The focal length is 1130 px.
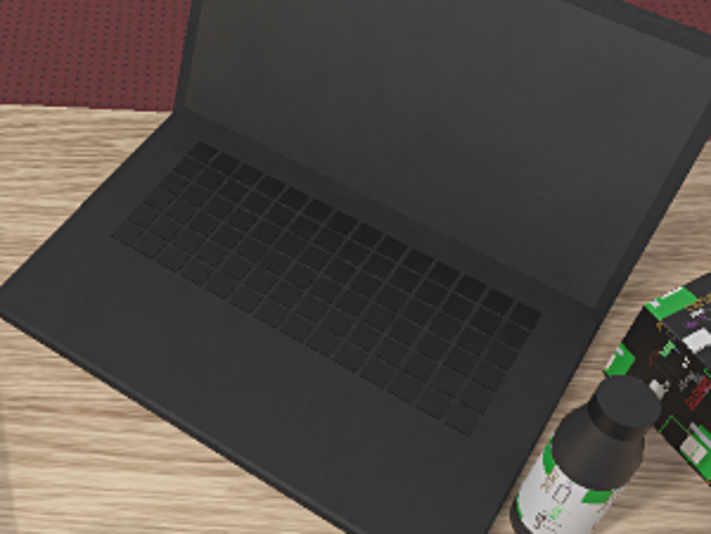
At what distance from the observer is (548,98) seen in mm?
701

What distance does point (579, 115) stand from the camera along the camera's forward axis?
0.70 m

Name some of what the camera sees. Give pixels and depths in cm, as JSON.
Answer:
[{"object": "laptop", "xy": [375, 210], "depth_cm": 80.1}]

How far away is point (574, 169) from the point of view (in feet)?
2.36

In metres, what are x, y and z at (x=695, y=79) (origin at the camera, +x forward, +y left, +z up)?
(0.660, -0.178, 0.102)

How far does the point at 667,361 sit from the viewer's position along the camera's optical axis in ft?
2.33

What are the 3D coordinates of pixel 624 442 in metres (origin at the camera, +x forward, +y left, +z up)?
(0.593, -0.126, -0.085)

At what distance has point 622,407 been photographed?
0.59m

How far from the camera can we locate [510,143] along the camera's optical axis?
0.73 metres

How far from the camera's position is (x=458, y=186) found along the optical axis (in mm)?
761

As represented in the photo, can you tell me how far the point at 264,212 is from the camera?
0.78 meters
